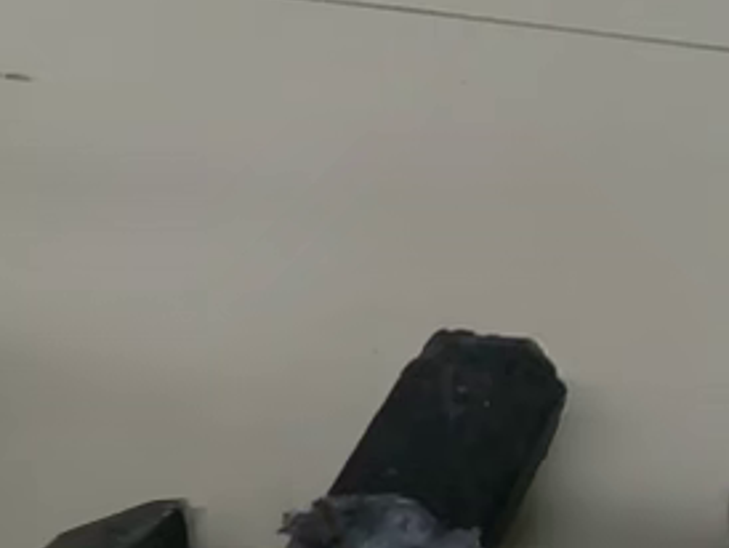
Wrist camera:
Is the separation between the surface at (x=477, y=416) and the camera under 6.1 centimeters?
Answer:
No.
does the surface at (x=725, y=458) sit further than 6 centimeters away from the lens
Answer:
Yes.
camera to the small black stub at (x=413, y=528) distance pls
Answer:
8 centimeters.
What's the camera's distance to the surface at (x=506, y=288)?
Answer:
Around 12 centimeters.
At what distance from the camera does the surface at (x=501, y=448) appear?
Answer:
9 centimeters.
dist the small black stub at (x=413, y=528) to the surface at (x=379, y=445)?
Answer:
Roughly 1 centimeter in a straight line.
